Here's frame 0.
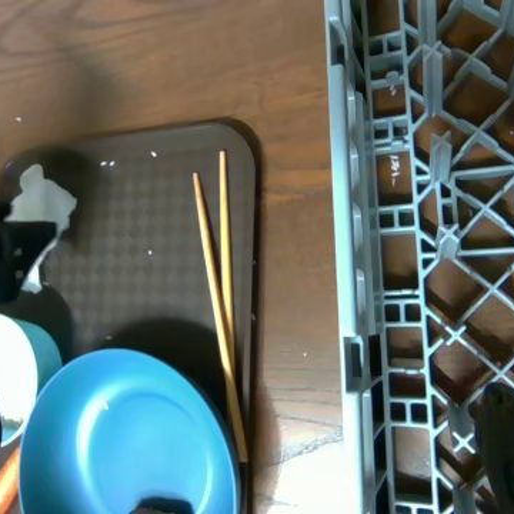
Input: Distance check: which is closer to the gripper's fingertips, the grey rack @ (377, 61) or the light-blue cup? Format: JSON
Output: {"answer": "grey rack"}
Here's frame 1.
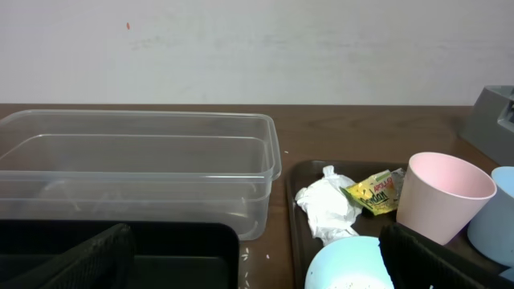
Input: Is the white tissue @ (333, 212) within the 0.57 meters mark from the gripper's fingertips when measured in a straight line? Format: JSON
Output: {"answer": true}
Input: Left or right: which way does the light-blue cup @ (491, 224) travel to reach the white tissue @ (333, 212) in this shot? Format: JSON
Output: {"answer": "left"}
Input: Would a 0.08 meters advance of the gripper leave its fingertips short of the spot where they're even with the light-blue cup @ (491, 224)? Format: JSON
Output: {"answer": true}
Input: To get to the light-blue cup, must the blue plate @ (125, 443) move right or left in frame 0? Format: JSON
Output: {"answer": "left"}
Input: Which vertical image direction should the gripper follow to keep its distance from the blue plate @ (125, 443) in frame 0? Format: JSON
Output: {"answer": "up"}
